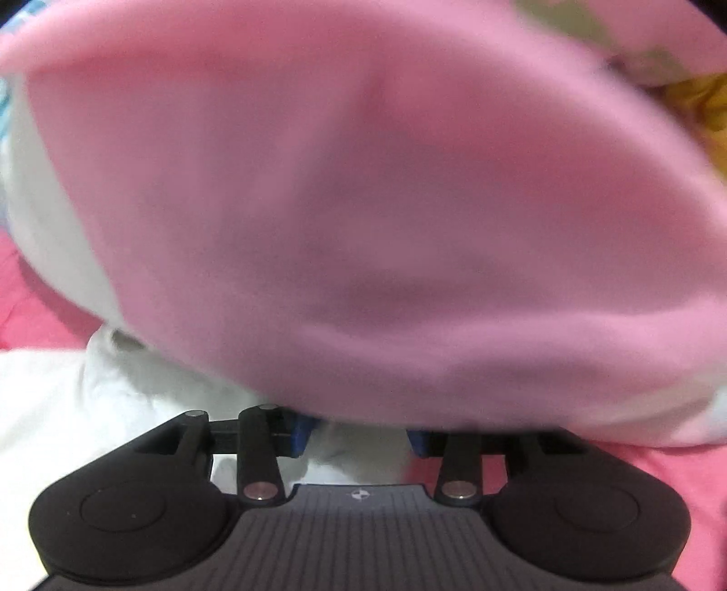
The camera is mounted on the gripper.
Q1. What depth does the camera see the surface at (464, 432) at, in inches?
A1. Estimated at 3.1in.

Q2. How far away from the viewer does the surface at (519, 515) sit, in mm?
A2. That's 47mm.

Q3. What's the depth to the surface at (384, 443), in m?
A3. I'd estimate 0.138m.

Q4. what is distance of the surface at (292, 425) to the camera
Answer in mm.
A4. About 88mm from the camera.

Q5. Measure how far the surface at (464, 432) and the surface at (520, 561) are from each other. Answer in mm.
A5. roughly 43mm

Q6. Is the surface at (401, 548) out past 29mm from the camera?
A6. Yes.

